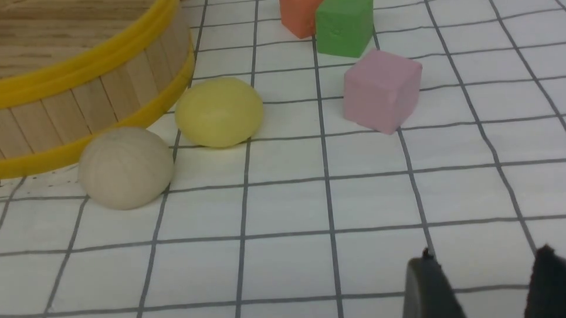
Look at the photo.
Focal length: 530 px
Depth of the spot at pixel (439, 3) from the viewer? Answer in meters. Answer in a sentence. Along the camera's viewing axis, the spot at pixel (439, 3) is 0.435 meters out.
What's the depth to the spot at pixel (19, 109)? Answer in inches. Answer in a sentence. The estimated depth of the spot at pixel (19, 109) from the camera is 12.2 inches.
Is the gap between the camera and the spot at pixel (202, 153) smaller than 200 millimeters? no
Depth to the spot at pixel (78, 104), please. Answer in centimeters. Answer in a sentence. The distance between the lens and the spot at pixel (78, 104) is 32.2 centimeters.
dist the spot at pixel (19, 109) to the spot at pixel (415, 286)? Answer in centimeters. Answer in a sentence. Taking depth into account, the spot at pixel (19, 109) and the spot at pixel (415, 286) are 28.1 centimeters apart.
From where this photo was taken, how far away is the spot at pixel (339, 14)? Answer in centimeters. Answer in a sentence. In this image, the depth of the spot at pixel (339, 14) is roughly 37.6 centimeters.
